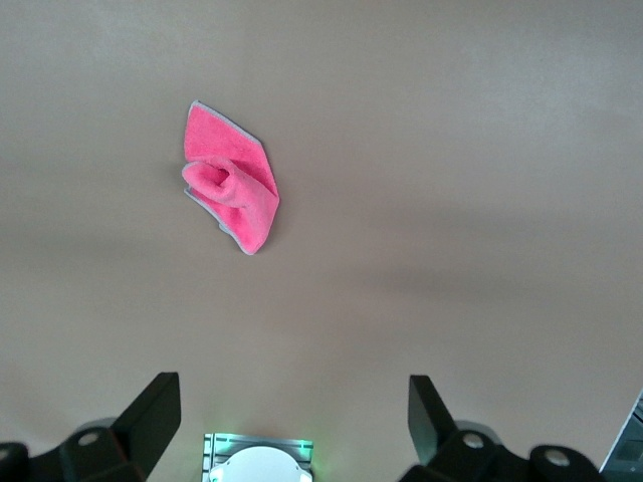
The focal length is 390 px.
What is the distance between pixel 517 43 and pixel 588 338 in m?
0.484

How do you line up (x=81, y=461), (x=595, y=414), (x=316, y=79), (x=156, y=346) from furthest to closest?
(x=595, y=414), (x=156, y=346), (x=316, y=79), (x=81, y=461)

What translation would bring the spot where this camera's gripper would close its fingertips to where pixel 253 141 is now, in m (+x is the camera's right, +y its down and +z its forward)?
(-0.082, -0.193, 0.345)

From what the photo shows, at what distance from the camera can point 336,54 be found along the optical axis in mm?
490

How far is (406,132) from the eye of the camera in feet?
1.719

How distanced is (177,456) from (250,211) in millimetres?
504

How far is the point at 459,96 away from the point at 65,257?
0.600 meters

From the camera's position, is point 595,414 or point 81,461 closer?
point 81,461

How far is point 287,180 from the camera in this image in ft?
1.772

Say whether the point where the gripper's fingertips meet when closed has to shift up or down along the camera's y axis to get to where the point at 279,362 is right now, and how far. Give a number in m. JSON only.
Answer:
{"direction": "down", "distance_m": 0.136}

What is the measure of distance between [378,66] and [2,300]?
64.5 cm

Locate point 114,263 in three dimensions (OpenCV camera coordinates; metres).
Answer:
(-0.310, 0.031, 0.570)

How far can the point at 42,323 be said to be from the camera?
598 millimetres

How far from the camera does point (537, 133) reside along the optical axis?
0.531 metres

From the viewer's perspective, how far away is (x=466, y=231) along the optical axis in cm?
57.4

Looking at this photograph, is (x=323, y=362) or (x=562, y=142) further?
(x=323, y=362)

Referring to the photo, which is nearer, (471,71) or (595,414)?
(471,71)

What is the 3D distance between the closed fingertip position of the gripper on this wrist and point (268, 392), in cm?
53.5

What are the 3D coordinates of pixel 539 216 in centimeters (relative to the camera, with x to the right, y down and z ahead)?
(31.7, -3.9, 57.0)

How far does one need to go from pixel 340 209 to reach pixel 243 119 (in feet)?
0.584

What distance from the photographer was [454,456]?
9.8cm

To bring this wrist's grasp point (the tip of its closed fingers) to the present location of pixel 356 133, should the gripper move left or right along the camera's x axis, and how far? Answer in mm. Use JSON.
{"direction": "right", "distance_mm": 54}

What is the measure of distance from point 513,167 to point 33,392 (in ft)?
2.738

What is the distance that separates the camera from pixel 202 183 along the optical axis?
46.6 centimetres

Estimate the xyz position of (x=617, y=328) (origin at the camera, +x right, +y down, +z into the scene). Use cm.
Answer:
(48.8, 14.4, 64.1)

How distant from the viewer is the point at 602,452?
2.396 feet

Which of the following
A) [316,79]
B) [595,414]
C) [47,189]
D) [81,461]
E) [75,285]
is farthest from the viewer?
[595,414]
